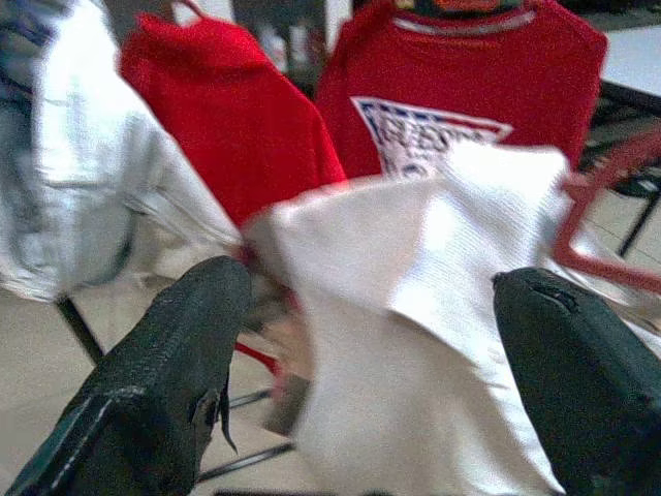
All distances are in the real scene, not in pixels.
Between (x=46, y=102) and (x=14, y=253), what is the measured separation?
8.46 inches

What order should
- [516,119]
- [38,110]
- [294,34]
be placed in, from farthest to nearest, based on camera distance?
[294,34] → [516,119] → [38,110]

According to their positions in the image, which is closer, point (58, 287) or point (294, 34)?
point (58, 287)

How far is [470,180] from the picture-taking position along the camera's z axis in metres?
0.16

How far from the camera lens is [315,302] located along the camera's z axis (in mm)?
244

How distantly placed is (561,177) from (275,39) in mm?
1174

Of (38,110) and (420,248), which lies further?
(38,110)

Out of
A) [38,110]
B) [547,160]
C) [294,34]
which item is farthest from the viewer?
[294,34]

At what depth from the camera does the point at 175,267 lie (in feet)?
1.79

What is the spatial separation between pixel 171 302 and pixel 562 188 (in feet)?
0.47

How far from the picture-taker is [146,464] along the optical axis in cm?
6.2

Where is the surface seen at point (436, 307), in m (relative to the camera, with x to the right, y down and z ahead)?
(0.040, 0.023, 0.167)

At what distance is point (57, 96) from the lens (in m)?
0.37

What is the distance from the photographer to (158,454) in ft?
0.21

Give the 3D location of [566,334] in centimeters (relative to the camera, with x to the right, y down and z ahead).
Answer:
(4.0, 1.5, 7.2)

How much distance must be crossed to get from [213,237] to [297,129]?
15.4 cm

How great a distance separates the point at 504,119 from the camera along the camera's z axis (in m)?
0.63

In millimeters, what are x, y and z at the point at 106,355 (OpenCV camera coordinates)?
(-35, 17, 65)

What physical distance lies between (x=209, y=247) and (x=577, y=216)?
40.5 centimetres

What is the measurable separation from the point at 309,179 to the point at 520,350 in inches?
16.88

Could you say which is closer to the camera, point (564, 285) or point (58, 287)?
point (564, 285)

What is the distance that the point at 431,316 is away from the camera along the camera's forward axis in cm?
16.6

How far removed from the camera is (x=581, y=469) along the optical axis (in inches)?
2.75
